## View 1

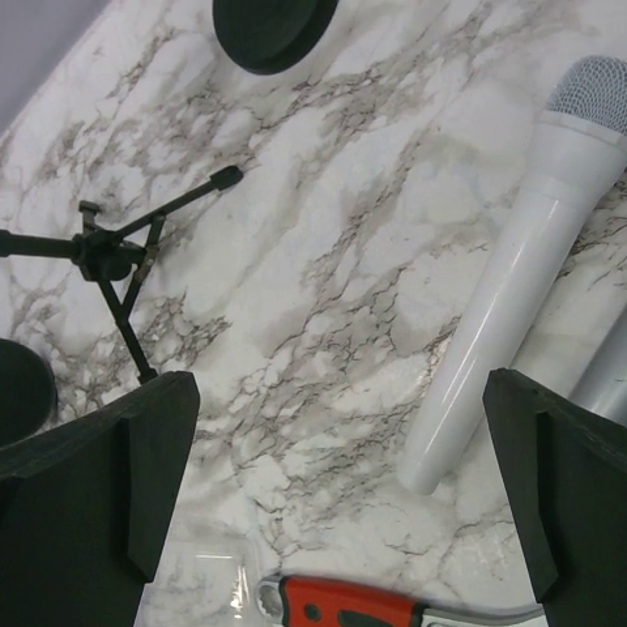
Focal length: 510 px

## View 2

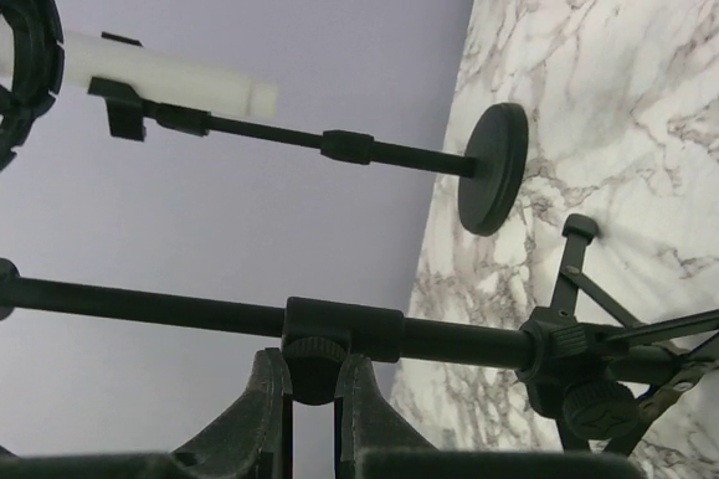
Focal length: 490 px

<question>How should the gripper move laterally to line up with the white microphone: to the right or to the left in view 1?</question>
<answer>right</answer>
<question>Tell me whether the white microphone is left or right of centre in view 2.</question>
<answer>left</answer>
